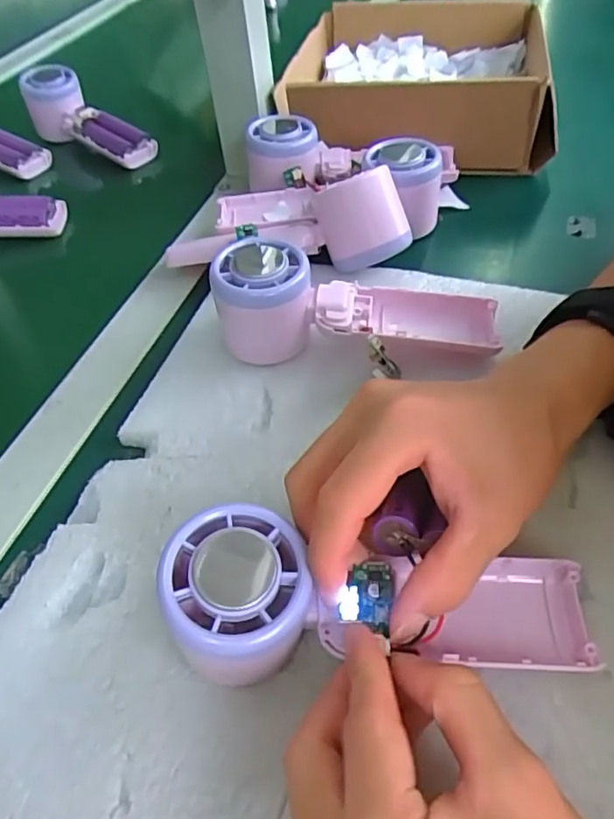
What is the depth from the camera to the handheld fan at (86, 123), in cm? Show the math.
Edges: (21, 74), (135, 169)
Real size parallel to the image plane ≈ 14.5 cm
Size in the image = √((135 - 21)² + (169 - 74)²) = 148 px
Focal length ≈ 590 px
Distance = focal length × real size / size in the image = 590 × 14.5 / 148 = 57.8 cm
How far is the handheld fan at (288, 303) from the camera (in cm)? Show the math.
Edges: (214, 303), (496, 303)
Real size parallel to the image plane ≈ 16.3 cm
Size in the image = 496 - 214 = 282 px
Distance = focal length × real size / size in the image = 590 × 16.3 / 282 = 34.1 cm
